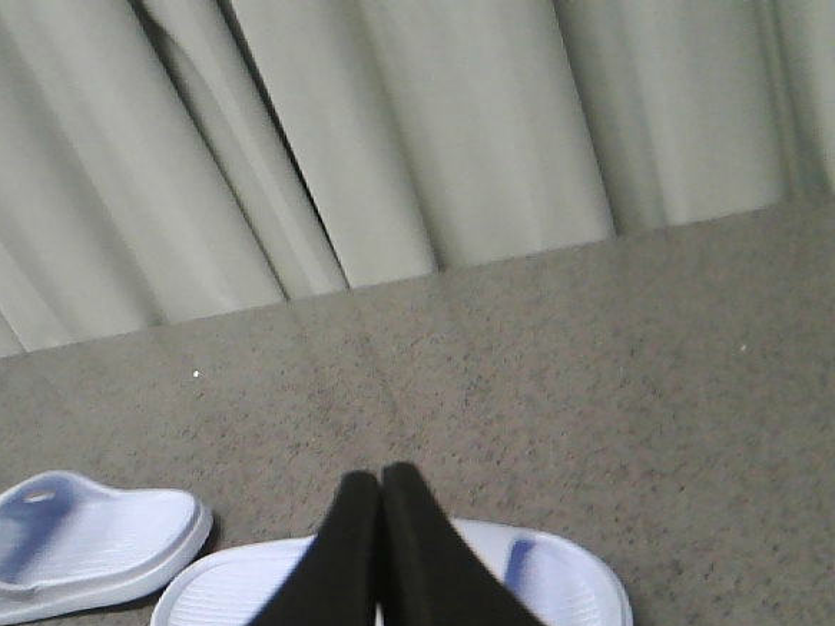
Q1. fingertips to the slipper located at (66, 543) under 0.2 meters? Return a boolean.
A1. false

